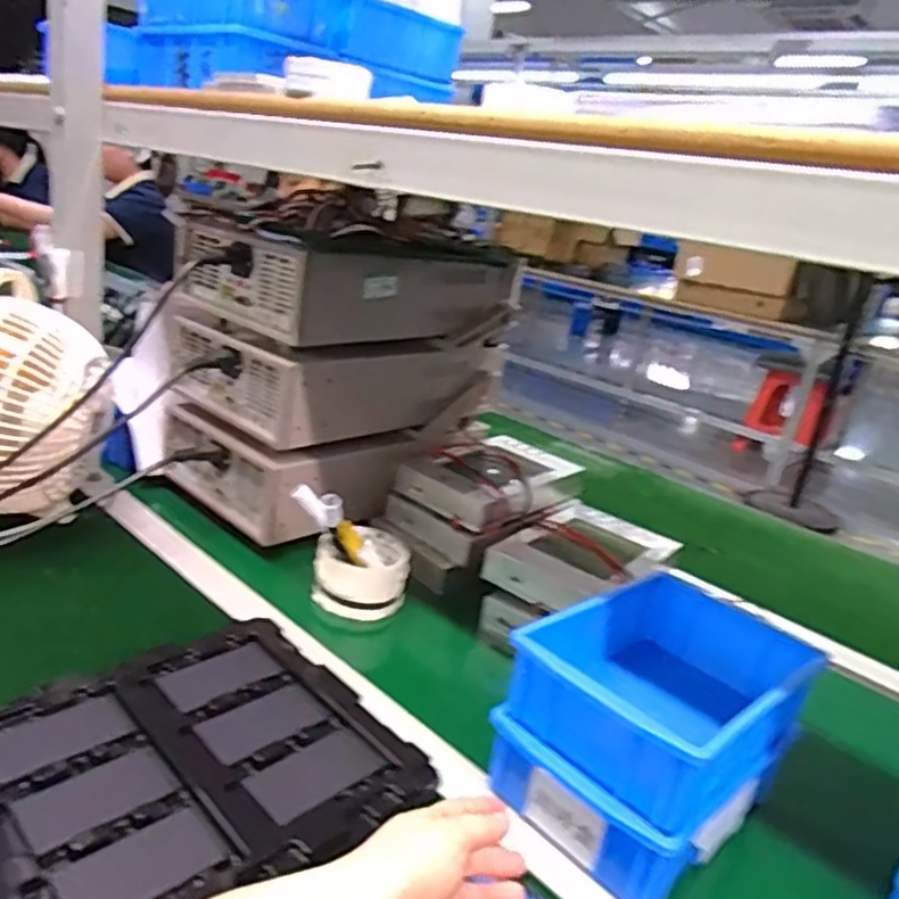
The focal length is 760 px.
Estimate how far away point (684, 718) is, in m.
0.490
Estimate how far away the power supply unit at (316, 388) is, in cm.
90.5
